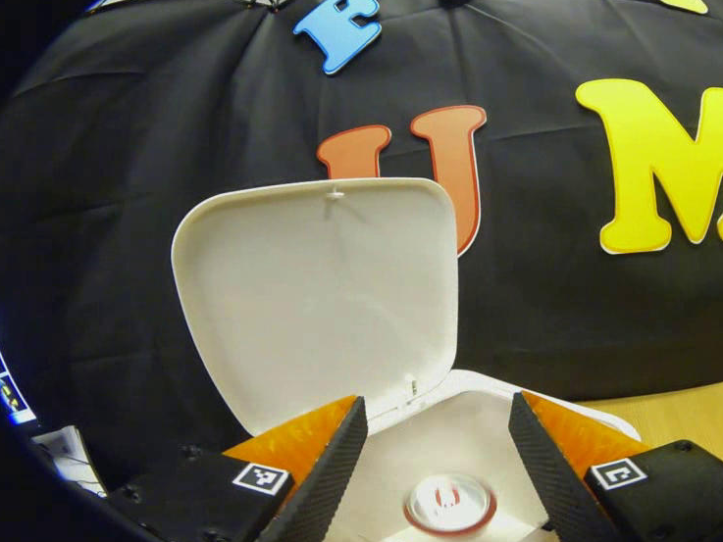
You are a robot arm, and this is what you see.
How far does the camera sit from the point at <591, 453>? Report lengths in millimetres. Around 64 millimetres.
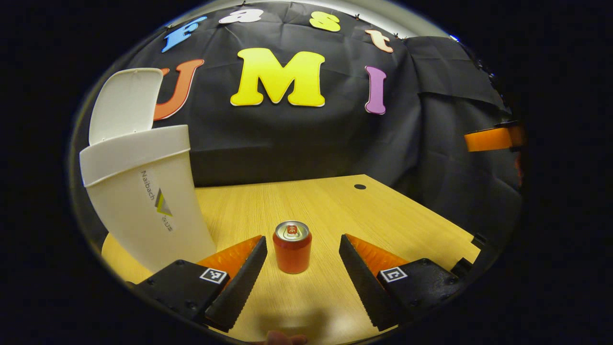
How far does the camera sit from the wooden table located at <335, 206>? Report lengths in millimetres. Around 457 millimetres.
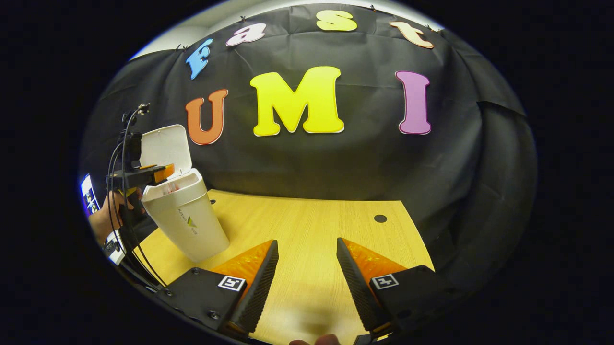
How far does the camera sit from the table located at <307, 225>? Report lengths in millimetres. Around 547 millimetres.
